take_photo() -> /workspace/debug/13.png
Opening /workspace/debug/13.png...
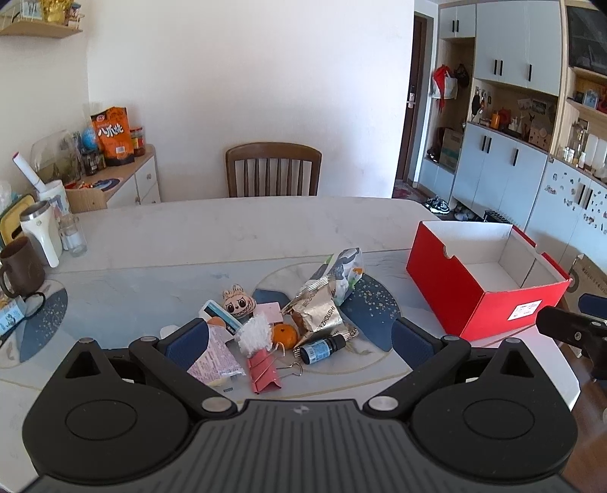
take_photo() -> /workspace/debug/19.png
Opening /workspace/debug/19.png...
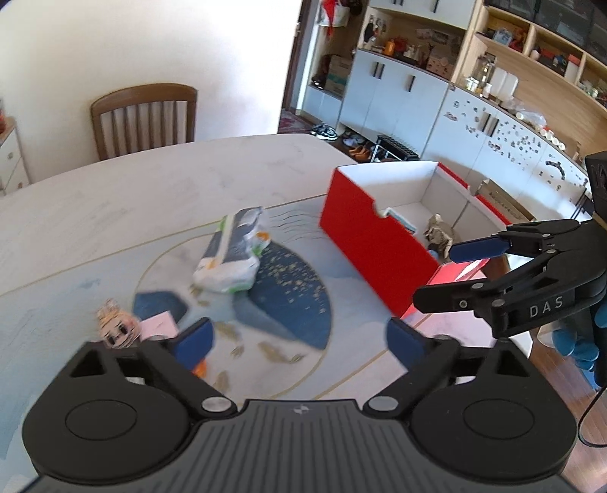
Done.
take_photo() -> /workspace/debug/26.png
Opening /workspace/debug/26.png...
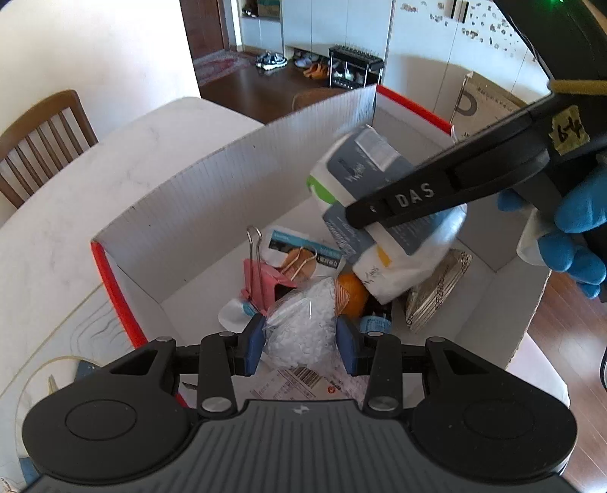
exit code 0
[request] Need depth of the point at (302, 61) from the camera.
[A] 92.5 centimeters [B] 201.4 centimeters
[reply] B
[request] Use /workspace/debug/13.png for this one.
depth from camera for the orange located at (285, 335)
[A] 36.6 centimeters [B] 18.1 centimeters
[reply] A
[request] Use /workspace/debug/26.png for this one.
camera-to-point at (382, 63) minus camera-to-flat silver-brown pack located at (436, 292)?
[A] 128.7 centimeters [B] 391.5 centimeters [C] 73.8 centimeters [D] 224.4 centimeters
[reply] A
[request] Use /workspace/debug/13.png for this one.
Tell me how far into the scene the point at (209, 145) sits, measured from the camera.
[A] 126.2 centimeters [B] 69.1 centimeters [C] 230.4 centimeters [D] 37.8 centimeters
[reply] A
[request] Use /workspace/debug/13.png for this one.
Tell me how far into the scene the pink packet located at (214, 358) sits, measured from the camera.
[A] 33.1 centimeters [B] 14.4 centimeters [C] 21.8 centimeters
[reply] A
